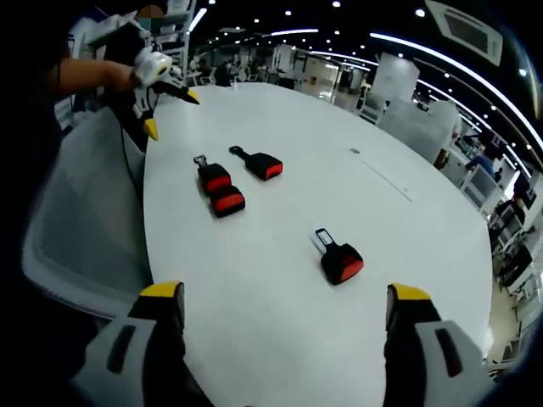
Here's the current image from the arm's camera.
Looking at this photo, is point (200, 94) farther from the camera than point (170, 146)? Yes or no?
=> yes
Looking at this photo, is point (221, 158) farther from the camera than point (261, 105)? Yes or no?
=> no
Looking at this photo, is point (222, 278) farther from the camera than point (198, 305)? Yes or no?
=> yes
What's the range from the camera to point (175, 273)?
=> approx. 7.6 inches
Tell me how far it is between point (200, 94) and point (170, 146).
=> approx. 32.0 inches
